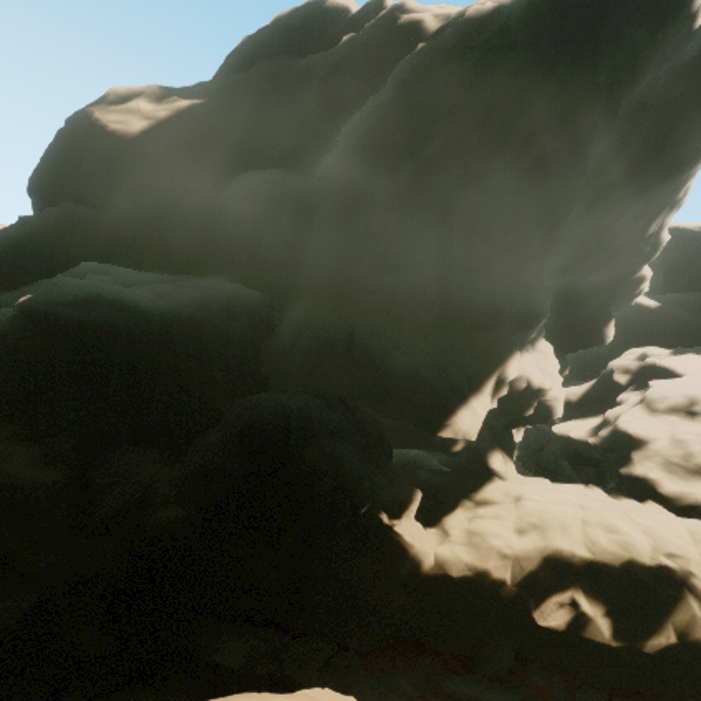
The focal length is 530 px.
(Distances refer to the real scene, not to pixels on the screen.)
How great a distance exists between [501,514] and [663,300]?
35.4 meters

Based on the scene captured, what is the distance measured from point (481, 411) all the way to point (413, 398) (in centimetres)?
299

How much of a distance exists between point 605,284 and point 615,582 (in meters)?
24.1

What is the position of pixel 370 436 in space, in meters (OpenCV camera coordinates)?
(0.88, 3.78, 22.43)

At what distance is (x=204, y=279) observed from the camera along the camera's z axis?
1118 inches

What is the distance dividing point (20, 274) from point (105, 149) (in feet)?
30.7

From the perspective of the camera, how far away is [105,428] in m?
19.6

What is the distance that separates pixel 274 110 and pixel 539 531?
31.0 m

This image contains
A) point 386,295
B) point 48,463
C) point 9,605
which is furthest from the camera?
point 386,295

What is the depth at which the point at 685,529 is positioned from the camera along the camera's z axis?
20.5m

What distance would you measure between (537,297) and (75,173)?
30602mm

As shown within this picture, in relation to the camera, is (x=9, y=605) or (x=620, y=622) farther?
(x=620, y=622)

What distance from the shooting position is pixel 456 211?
88.0 feet

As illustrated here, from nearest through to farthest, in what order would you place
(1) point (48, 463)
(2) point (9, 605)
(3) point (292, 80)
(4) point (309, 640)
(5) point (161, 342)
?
(2) point (9, 605) → (1) point (48, 463) → (4) point (309, 640) → (5) point (161, 342) → (3) point (292, 80)

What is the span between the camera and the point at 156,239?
34.4 m

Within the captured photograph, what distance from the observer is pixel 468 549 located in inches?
809

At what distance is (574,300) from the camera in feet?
119

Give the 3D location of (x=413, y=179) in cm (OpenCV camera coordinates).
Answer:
(315, -815, 2723)

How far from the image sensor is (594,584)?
19.1 meters

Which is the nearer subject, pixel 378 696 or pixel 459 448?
pixel 378 696

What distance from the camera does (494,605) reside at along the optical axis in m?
19.0

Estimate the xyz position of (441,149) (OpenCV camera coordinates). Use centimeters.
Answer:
(435, -921, 2623)
